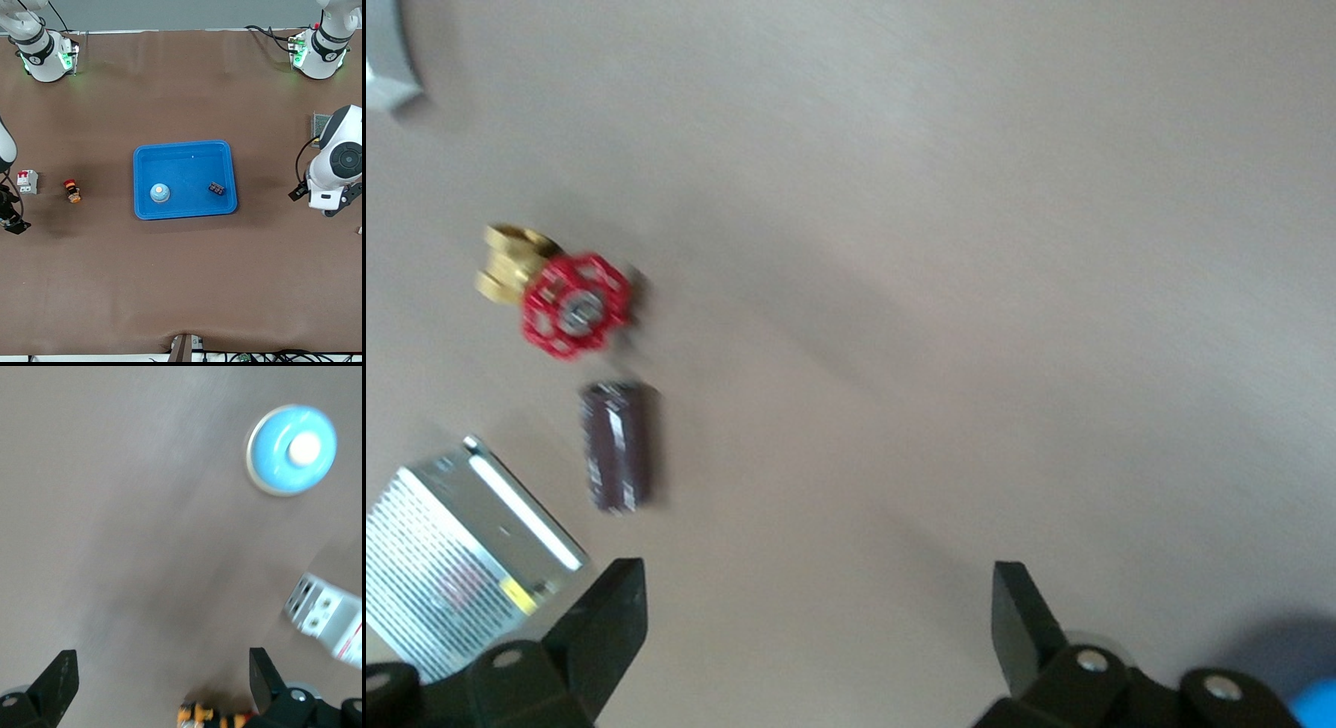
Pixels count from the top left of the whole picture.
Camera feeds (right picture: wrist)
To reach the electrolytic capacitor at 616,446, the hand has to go left.
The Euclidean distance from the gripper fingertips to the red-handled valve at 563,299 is 17.4 centimetres.
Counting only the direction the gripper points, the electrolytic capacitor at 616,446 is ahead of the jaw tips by 12.8 centimetres.
